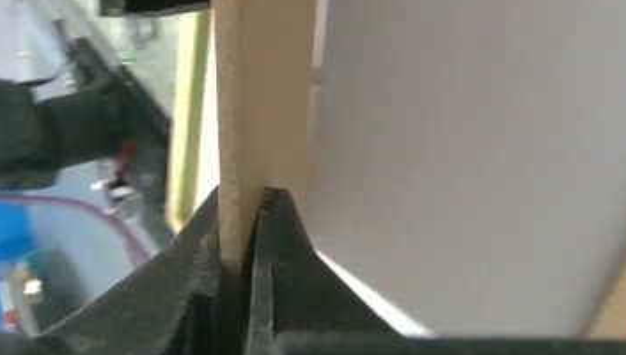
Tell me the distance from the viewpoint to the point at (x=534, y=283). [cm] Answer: 33.9 cm
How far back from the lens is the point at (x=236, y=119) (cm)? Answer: 11.2 cm
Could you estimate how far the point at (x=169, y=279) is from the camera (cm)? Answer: 9.6 cm
